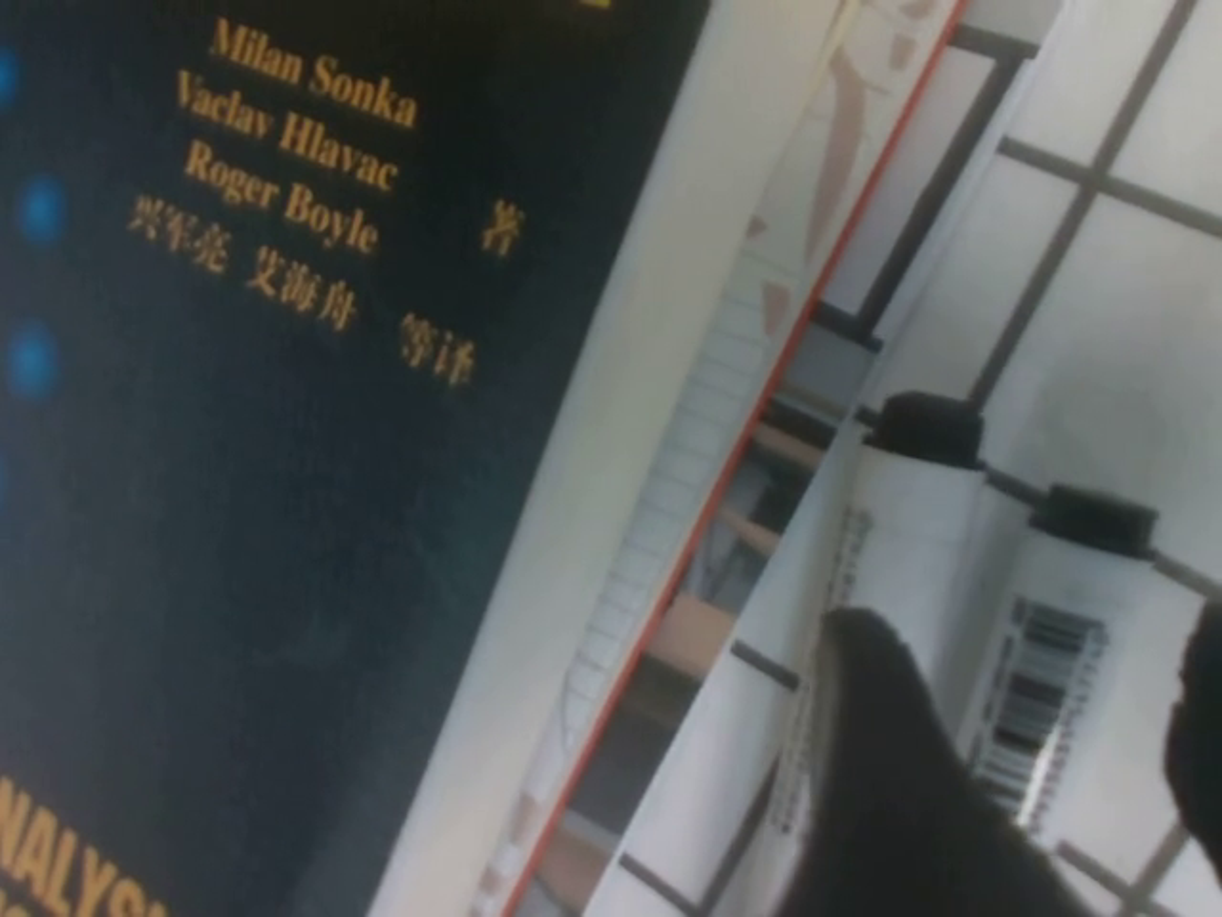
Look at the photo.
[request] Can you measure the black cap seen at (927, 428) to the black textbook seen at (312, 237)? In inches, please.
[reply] 3.2 in
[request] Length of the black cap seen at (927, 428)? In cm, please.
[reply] 1.3 cm
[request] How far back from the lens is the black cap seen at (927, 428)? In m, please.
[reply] 0.151 m
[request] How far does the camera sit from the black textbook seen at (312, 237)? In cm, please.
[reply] 13.2 cm
